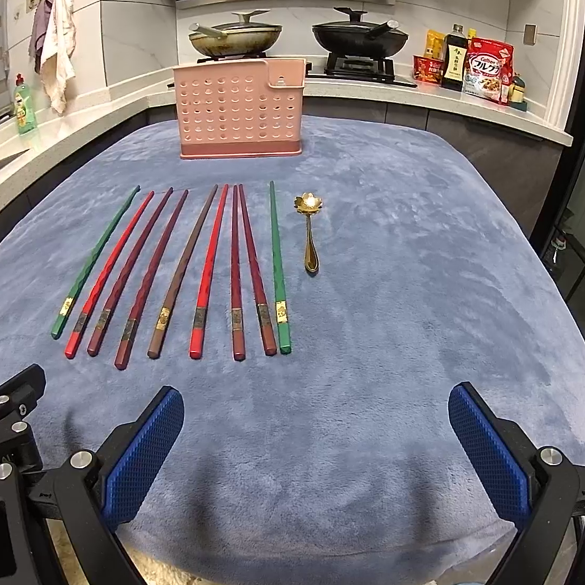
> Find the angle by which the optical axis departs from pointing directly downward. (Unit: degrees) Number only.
46
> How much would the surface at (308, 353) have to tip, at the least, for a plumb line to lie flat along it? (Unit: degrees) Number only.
90
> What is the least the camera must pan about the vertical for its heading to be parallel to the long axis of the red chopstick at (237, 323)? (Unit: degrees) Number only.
9
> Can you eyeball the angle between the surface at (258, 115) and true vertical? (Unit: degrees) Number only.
1
